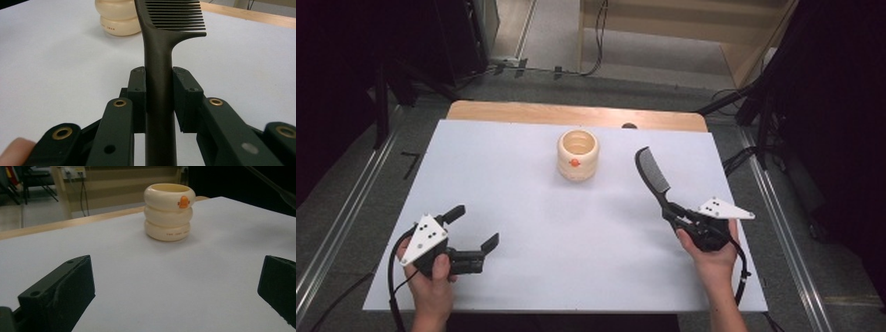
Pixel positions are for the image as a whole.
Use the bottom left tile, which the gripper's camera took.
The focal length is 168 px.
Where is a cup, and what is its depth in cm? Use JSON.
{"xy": [170, 211], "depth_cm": 31.5}
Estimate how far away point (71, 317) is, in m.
0.071
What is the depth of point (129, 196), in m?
1.662
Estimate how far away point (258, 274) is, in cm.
27.4
